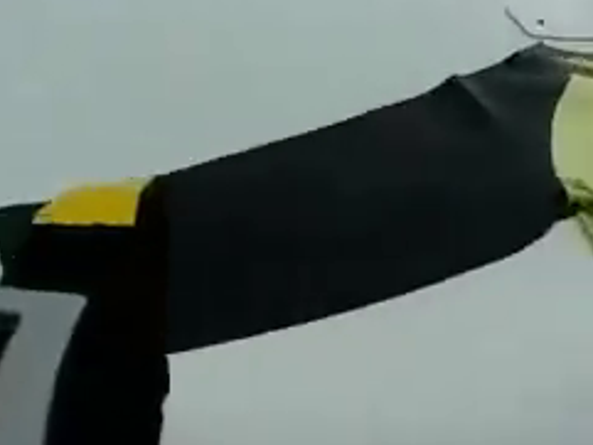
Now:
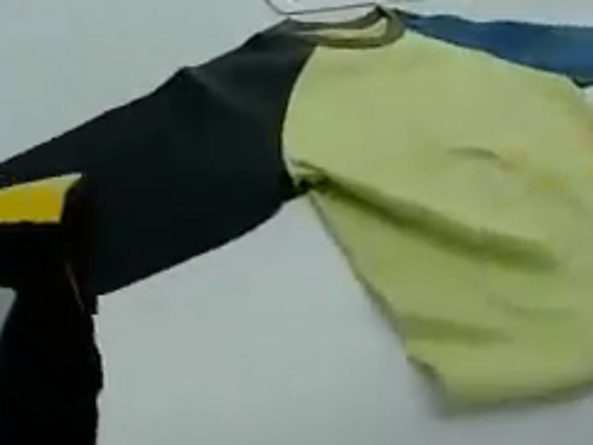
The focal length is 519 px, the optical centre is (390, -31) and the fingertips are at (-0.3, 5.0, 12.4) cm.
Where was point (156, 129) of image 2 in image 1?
[427, 133]
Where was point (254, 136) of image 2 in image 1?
[527, 153]
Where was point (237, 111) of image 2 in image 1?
[507, 126]
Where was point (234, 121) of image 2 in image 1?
[506, 135]
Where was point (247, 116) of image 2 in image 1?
[518, 132]
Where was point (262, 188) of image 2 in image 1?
[535, 205]
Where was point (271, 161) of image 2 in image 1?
[546, 179]
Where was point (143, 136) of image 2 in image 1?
[415, 139]
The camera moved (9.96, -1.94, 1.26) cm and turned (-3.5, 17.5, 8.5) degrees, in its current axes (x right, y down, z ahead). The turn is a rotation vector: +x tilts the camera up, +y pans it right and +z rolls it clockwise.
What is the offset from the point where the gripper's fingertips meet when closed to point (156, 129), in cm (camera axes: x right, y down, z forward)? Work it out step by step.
Same point in image 1: (427, 133)
Lens distortion: too large to triangulate
Depth by eye ≈ 32.4 cm
Right of the camera ≈ -16.3 cm
Down from the camera ≈ 11.1 cm
From the fingertips = (right, down, depth) - fingertips = (-16.3, 11.1, 32.4) - (-0.3, 5.0, 12.4) = (-16.0, 6.1, 20.0) cm
Would closing now pinch that exact spot? no
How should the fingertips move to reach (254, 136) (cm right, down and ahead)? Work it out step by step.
Same point in image 1: (527, 153)
Lens distortion: too large to triangulate
Depth by eye ≈ 34.4 cm
Right of the camera ≈ -9.6 cm
Down from the camera ≈ 11.8 cm
From the fingertips = (right, down, depth) - fingertips = (-9.6, 11.8, 34.4) - (-0.3, 5.0, 12.4) = (-9.3, 6.8, 22.0) cm
Would closing now pinch that exact spot? no
